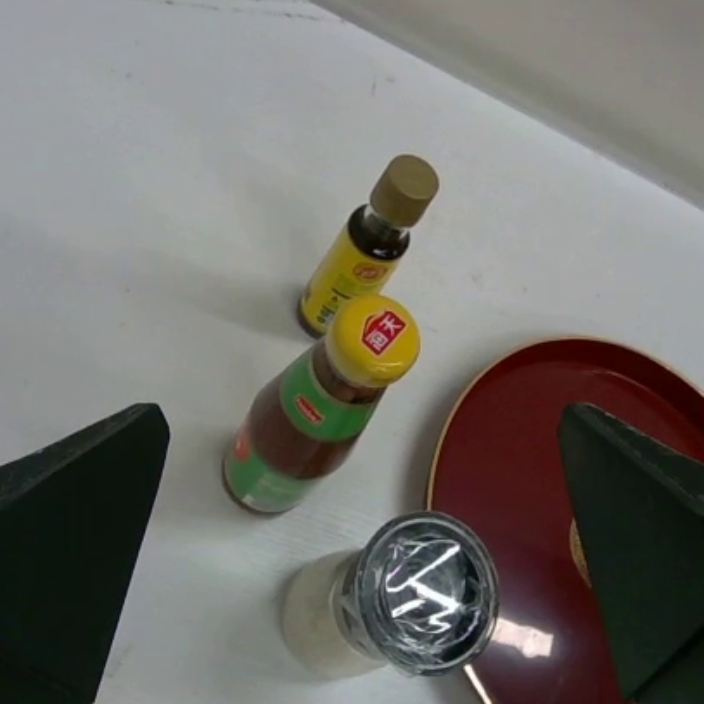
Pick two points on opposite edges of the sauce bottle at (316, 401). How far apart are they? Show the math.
True span ≈ 4.1 cm
Edge pixels: (284, 371), (356, 439)
Apparent span = sqrt((356 - 284)^2 + (439 - 371)^2) = 99 px
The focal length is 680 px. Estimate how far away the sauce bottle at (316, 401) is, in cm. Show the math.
Depth = focal length * true span / apparent span = 680 * 4.1 / 99 = 28.2 cm
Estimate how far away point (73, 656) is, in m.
0.107
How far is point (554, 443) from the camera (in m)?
0.478
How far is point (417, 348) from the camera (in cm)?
24.4
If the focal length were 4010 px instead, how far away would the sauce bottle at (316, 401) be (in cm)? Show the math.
Depth = focal length * true span / apparent span = 4010 * 4.1 / 99 = 166.1 cm
